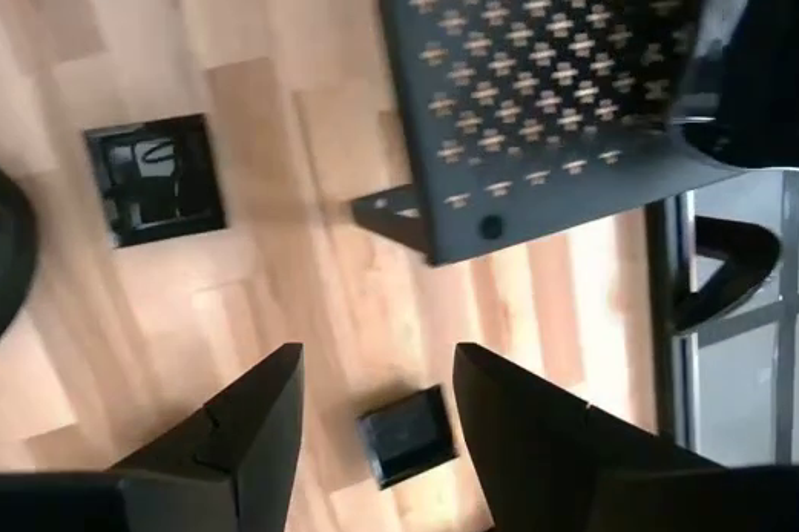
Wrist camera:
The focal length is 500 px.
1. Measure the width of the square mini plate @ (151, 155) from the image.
Approximately 6.0 centimeters.
